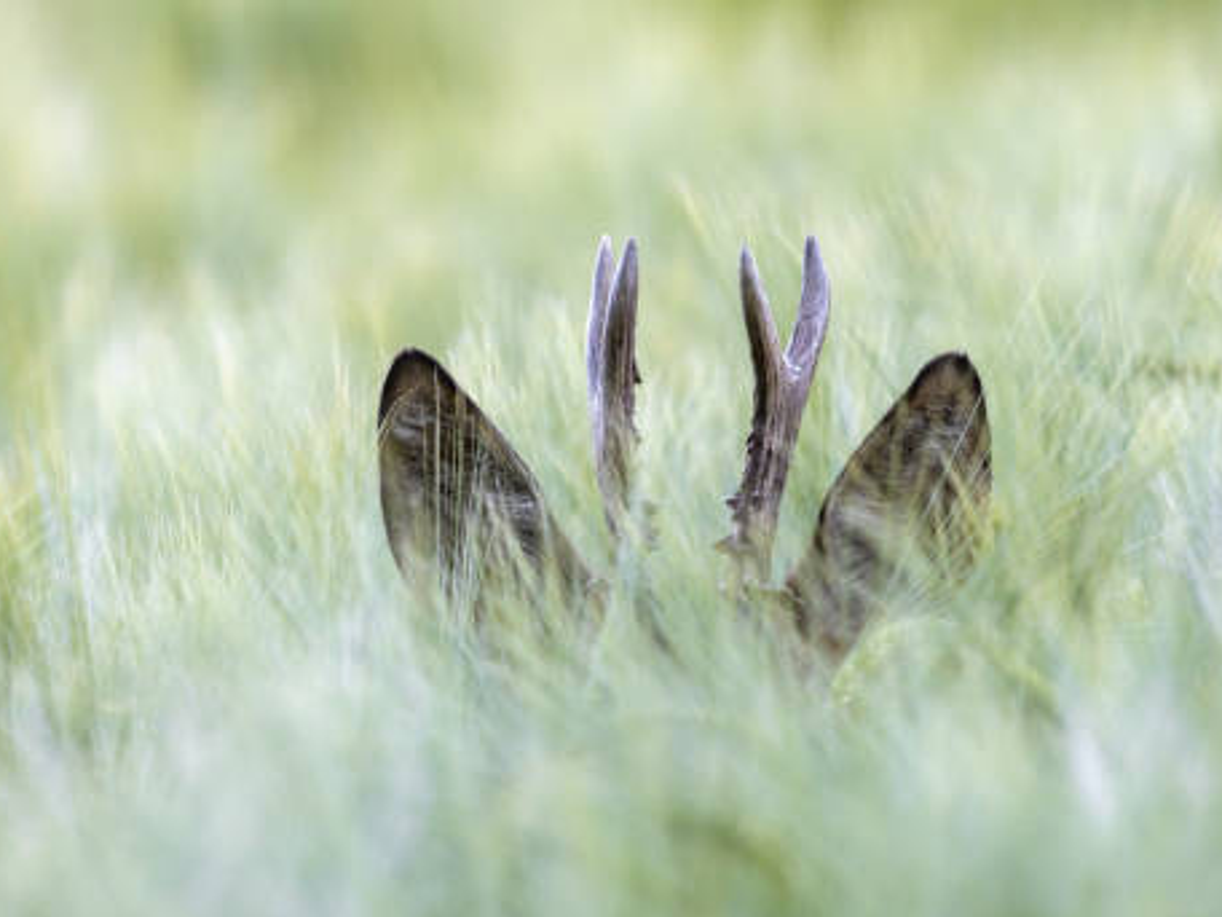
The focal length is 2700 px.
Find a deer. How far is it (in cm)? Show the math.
Position in the image: (856, 521)
Endpoints: (379, 467), (990, 473)
Size in the image = √((990 − 379)² + (473 − 467)²) = 611 px
True size ≈ 30.0 cm
Depth = focal length × true size ÷ size in the image = 2700 × 30.0 ÷ 611 = 132.6 cm
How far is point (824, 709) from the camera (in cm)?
125.9
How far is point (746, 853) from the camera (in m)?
1.143
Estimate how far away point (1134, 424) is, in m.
1.455
